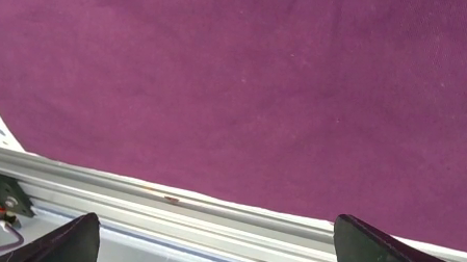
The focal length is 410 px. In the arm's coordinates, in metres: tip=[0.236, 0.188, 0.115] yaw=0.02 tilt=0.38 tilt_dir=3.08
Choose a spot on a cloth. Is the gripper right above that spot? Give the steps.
Cloth: pixel (300, 64)
Where the gripper would land: (291, 66)
Gap right in the image ≈ 0.005 m
Gap up in the image ≈ 0.002 m
Image right, in the arm's axes = (cos(yaw), sin(yaw)) = (cos(0.02), sin(0.02)) = (1.000, 0.020)
Image up, in the arm's axes = (-sin(yaw), cos(yaw)) = (-0.020, 1.000)
Move = gap right × image right + gap up × image up = 0.005 × (1.000, 0.020) + 0.002 × (-0.020, 1.000) = (0.005, 0.002) m
Goal = tip + move = (0.236, 0.188) + (0.005, 0.002) = (0.241, 0.190) m
Distance to move = √(0.005² + 0.002²) = 0.005 m
Lined up (within 0.02 m)? 0.005 < 0.02, so yes
